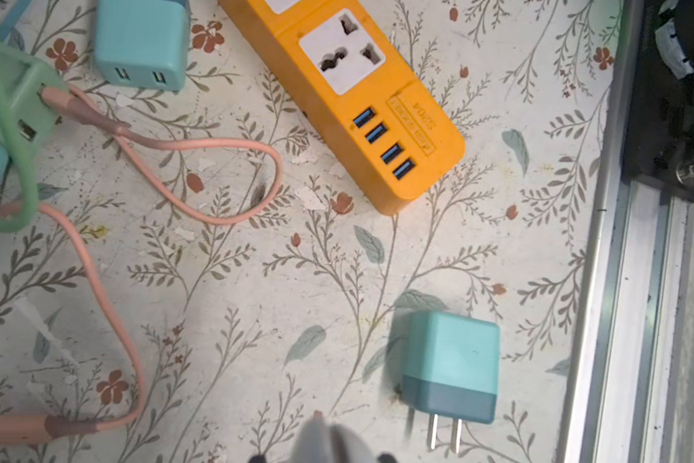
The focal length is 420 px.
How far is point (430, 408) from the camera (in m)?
0.20
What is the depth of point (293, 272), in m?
0.22
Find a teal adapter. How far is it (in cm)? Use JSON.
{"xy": [453, 346], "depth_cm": 20.2}
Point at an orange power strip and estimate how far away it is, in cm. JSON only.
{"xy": [370, 108], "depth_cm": 21.2}
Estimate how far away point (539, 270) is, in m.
0.24
